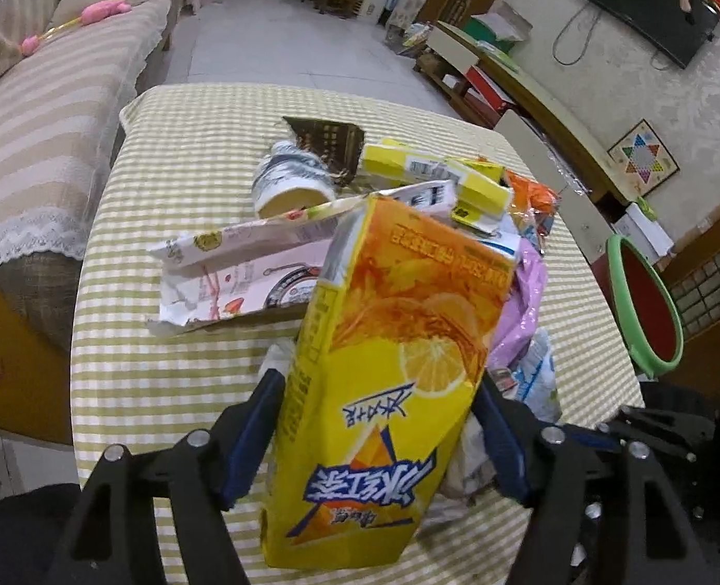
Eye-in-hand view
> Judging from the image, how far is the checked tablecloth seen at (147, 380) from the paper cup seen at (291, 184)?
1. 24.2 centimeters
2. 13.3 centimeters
2
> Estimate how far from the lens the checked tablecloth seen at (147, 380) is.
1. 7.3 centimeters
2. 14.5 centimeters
2
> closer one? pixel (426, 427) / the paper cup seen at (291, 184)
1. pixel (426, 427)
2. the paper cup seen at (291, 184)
1
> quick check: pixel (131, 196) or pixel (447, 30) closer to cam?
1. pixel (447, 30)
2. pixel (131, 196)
2
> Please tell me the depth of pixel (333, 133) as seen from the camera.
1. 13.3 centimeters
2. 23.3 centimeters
2
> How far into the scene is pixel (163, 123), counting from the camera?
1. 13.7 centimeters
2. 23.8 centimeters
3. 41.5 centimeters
2
